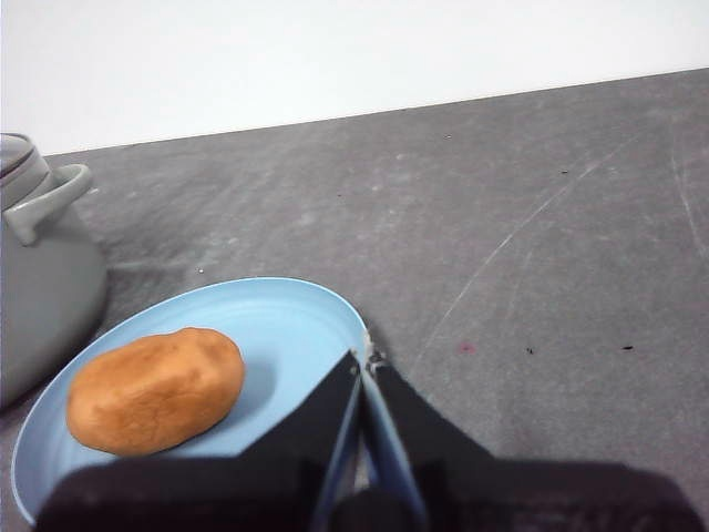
Of the spot at pixel (276,85) and the spot at pixel (588,402), the one with the larger depth is the spot at pixel (276,85).
The spot at pixel (267,362) lies at roughly 322 millimeters from the camera.
The spot at pixel (121,224) lies at roughly 568 millimeters from the camera.
The z-distance from the camera to the spot at pixel (266,58) is 747 millimeters.
Checking the spot at pixel (527,451) against the spot at pixel (75,33), the farther from the camera turns out to be the spot at pixel (75,33).
Straight-line distance, the spot at pixel (527,451) to the spot at pixel (588,402): 45 millimeters.
The spot at pixel (276,85) and the spot at pixel (267,362) are 565 millimeters apart.
Measured in 3D, the distance from the spot at pixel (266,58) to the spot at pixel (121,224) is 343 millimeters.
